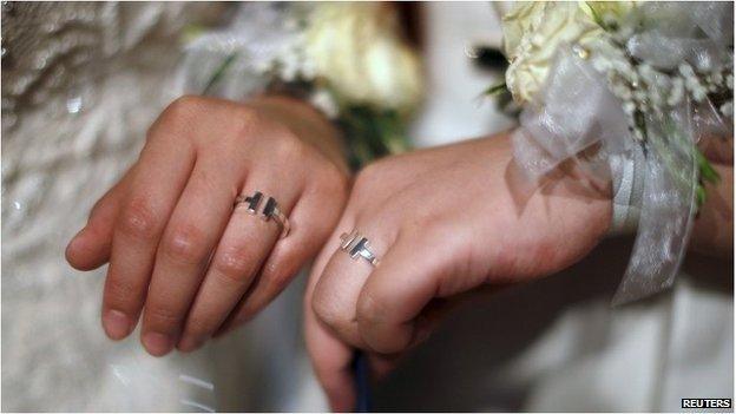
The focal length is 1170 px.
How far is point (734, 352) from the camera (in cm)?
49.3
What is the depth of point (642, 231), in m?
0.41
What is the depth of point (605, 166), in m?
0.40
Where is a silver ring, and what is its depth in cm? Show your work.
Position in the image: (265, 210)
Edge pixels: (241, 195), (290, 228)
Size in the image = sqrt((290 - 241)^2 + (228 - 195)^2) = 59 px
True size: about 2.1 cm
Depth = focal length * true size / size in the image = 1170 * 2.1 / 59 = 41.6 cm
